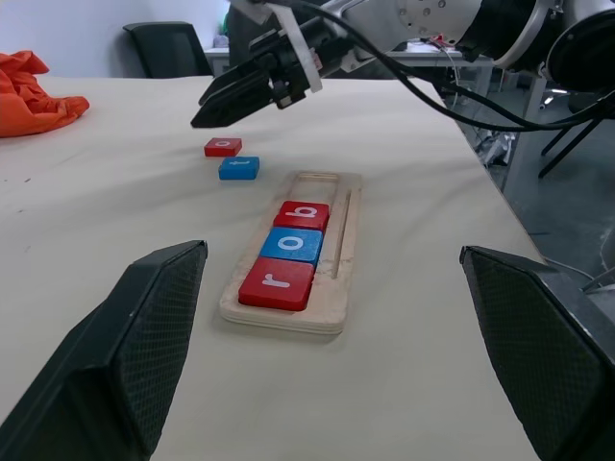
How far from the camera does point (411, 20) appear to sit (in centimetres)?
28.8

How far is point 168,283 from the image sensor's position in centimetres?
7.6

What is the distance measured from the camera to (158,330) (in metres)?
0.070

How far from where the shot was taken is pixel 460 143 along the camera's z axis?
1.220ft

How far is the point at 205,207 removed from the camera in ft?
0.873

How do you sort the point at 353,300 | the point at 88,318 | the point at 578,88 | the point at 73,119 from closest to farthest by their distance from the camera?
the point at 88,318
the point at 353,300
the point at 578,88
the point at 73,119

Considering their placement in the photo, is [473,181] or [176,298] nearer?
[176,298]

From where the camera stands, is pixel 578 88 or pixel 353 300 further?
pixel 578 88

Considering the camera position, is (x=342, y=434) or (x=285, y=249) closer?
(x=342, y=434)

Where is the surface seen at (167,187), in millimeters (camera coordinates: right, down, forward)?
(-108, -35, 294)

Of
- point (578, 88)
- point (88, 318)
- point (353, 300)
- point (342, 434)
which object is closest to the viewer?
point (88, 318)

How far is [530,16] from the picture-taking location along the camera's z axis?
275 millimetres

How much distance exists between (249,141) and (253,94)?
0.076 m

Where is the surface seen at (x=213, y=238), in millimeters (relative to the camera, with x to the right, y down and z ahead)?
(-56, 4, 231)

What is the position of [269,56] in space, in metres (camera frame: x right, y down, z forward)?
(-0.029, -0.137, 0.291)

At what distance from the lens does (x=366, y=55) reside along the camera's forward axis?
1.009ft

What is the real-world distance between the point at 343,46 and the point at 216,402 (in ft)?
0.889

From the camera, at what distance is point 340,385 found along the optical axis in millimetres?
142

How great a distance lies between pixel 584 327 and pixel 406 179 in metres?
0.251

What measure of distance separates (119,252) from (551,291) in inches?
8.46

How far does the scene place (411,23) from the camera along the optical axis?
0.948ft

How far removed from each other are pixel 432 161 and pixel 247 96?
6.66 inches

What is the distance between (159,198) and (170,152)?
0.321 feet
